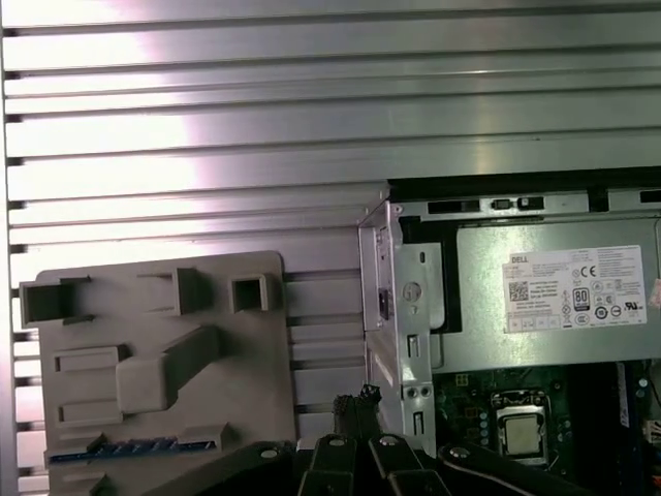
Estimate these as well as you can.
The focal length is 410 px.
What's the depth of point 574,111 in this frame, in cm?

38.2 cm.

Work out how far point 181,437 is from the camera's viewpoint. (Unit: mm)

340 mm.

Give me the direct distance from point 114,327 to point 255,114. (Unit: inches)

9.0 in.

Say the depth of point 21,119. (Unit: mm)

372 mm.

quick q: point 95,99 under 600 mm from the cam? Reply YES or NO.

YES.

